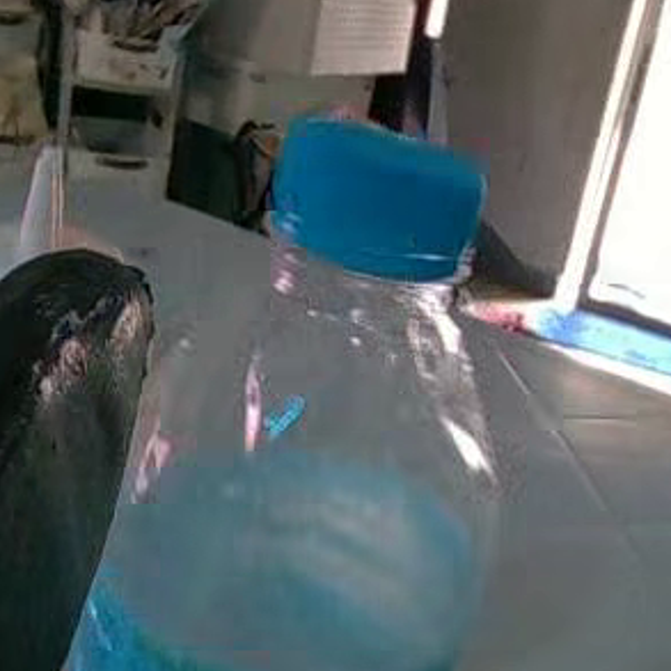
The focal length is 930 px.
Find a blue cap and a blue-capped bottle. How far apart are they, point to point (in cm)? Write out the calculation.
Blue cap: pixel (383, 202), depth ≈ 12.9 cm
Blue-capped bottle: pixel (285, 591), depth ≈ 12.5 cm
Offset in the image plane ≈ 5.4 cm
Depth offset = 12.9 − 12.5 = 0.4 cm
Distance = √(offset in the image plane² + depth offset²) = √(5.4² + 0.4²) = 5.4 cm
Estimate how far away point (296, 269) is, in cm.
13.4
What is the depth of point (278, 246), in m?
0.138
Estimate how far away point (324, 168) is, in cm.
13.0
